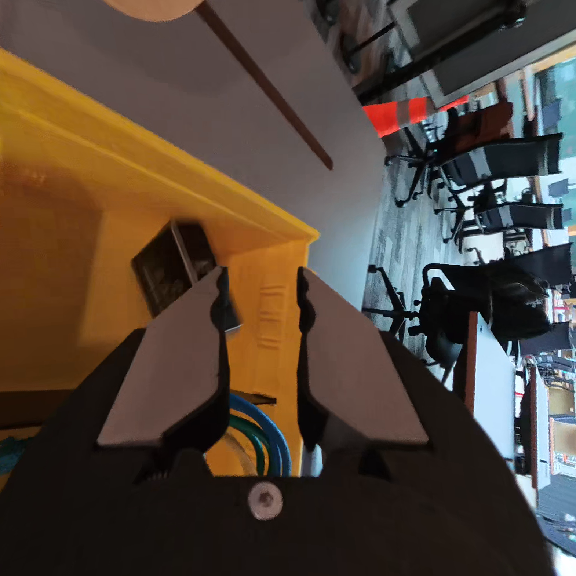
(1) Depth comparison between the spot at (128,400) and the spot at (569,383): which is farther?
Solution: the spot at (569,383)
(2) How far into the scene is the spot at (334,244), counting from the camera? [cm]
Solution: about 46.4cm
(3) Taking the spot at (178,508) as the closer one, how much farther is the spot at (95,314)? [cm]
Solution: about 16.0cm
(4) What's the z-distance of the spot at (294,262) from the camera? [cm]
Solution: about 25.9cm
(5) What's the distance from my viewpoint to the spot at (128,82)? [cm]
Solution: about 23.9cm
(6) Find the real distance, not the image one, between the spot at (128,400) and the spot at (128,82). [cm]
Solution: about 27.7cm
(7) Estimate the true distance between the spot at (178,508) and the spot at (334,244). [cm]
Solution: about 43.9cm
